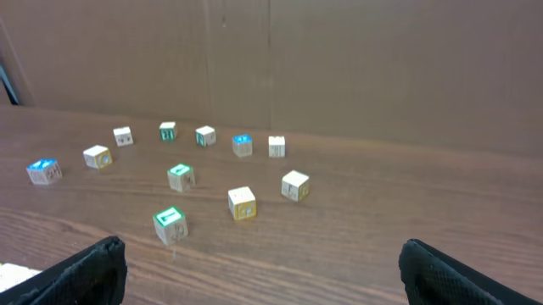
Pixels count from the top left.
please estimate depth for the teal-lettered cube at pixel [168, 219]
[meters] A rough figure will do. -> Estimated at 0.33 m.
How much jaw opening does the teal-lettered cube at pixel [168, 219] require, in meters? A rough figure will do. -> Approximately 0.04 m.
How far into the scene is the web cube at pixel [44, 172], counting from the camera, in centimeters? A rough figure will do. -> 44 cm, roughly.
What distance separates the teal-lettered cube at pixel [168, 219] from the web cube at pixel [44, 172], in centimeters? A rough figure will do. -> Close to 27 cm.
